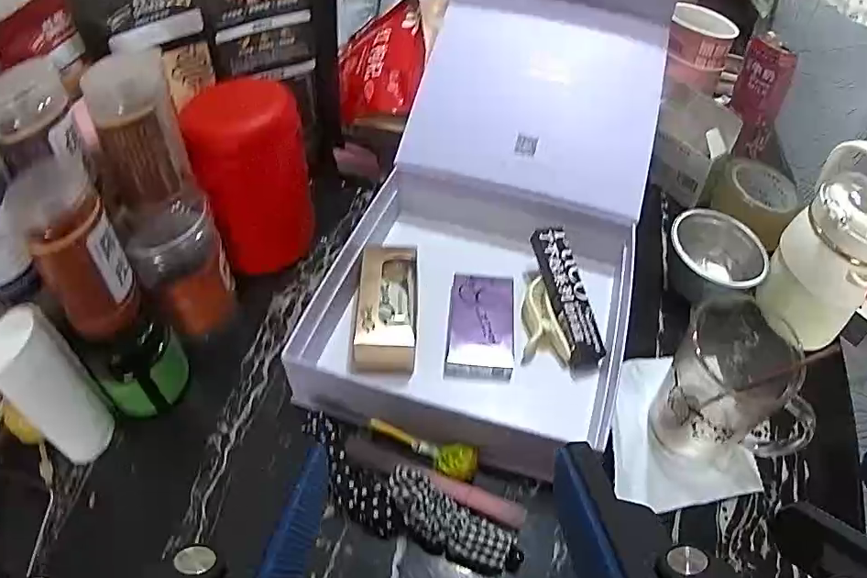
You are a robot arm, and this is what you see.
Tapping the black printed tube on its right edge sends it which way, toward the centre or away from the centre of the image?
Answer:
toward the centre
When adding a border on one side to centre the black printed tube, which side is left without a border, left or right?
Answer:
left
